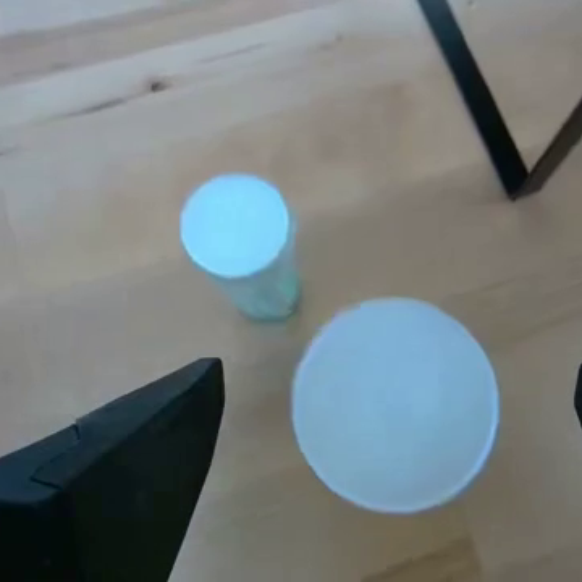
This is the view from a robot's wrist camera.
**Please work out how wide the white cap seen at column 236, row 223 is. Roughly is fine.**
roughly 28 mm

